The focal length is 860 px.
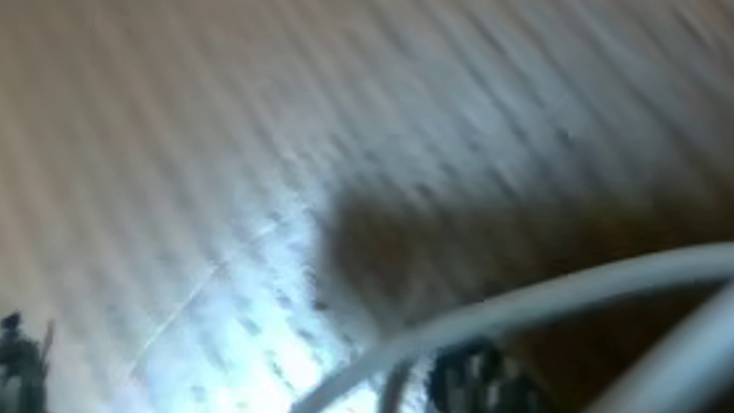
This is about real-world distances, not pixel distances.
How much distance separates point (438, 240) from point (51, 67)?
0.239ft

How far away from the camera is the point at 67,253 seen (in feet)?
0.464

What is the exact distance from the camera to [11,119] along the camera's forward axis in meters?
0.144

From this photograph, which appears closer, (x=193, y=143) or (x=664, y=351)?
(x=664, y=351)

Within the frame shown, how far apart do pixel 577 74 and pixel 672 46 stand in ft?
0.033

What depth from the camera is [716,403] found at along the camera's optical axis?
96mm

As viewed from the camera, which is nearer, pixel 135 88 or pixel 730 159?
pixel 730 159

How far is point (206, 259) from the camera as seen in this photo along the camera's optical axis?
12.7 cm

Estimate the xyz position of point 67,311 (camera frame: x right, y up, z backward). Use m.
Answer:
(-0.051, -0.018, -0.143)

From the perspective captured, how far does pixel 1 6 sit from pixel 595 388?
0.111 meters

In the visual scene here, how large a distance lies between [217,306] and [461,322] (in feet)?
0.124

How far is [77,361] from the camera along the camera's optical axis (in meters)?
0.143

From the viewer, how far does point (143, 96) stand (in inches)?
5.07

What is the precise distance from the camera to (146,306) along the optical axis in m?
0.135

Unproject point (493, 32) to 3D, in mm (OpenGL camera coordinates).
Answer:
(15, 21, -103)

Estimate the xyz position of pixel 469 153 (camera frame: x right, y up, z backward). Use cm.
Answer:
(1.2, 0.7, -10.6)

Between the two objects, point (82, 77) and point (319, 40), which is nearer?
point (319, 40)

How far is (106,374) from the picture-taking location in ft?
0.462

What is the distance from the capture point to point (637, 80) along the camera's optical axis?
0.317 ft

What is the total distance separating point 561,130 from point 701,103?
1.4 cm
